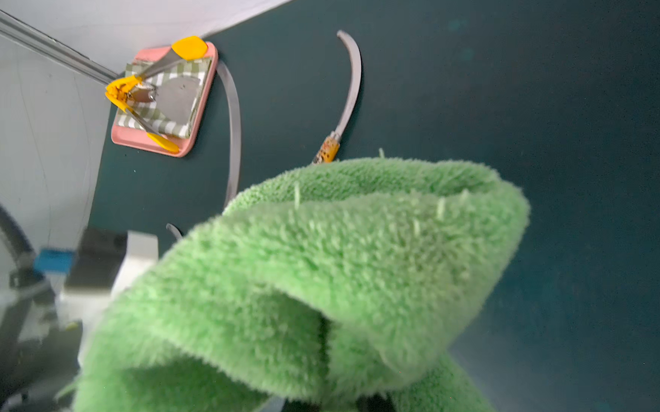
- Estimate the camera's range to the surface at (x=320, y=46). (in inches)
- It's roughly 16.0 inches from the lens.
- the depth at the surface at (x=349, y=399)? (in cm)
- It's about 6.2 centimeters away.
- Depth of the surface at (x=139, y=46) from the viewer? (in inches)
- Around 24.0 inches.
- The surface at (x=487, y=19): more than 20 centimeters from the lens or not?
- Yes.
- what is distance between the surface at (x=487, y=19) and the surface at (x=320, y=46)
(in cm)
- I get 22.7 centimeters.
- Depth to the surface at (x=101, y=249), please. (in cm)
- The camera is 17.2 centimeters from the surface at (x=101, y=249).
